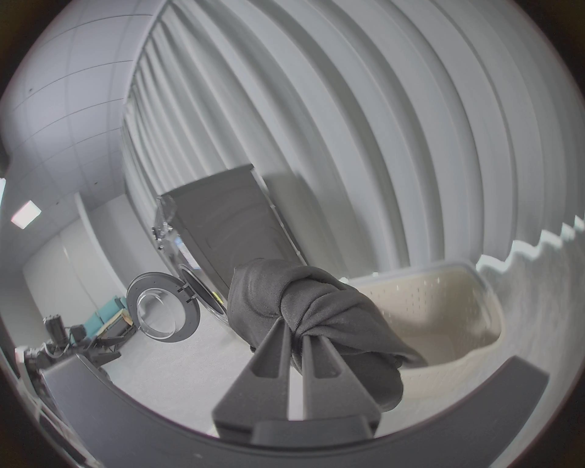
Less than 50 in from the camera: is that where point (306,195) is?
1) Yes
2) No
1) Yes
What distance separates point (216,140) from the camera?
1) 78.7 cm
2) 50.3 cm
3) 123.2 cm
1) 78.7 cm
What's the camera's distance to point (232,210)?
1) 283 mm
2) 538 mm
2) 538 mm
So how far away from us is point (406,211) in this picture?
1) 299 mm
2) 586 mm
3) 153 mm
2) 586 mm
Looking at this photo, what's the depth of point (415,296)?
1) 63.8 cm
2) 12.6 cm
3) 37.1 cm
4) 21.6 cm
3) 37.1 cm
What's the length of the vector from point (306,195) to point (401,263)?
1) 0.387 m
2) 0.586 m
2) 0.586 m
